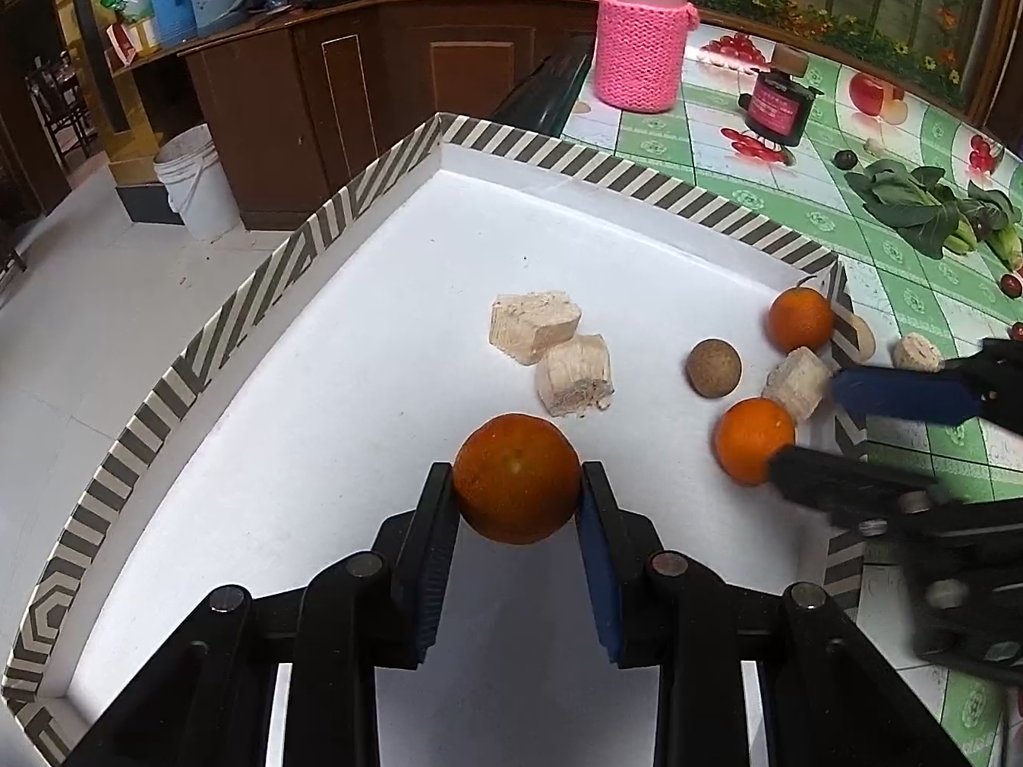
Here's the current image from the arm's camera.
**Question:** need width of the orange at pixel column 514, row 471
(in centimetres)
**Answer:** approximately 3.0 cm

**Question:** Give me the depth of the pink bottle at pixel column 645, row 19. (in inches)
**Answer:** approximately 11.1 in

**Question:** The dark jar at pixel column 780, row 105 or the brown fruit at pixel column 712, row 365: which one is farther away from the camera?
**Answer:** the dark jar

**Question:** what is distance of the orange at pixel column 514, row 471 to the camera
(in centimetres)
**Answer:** approximately 10.3 cm

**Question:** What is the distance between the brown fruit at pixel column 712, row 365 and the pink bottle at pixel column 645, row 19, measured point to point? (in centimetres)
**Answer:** approximately 28.9 cm

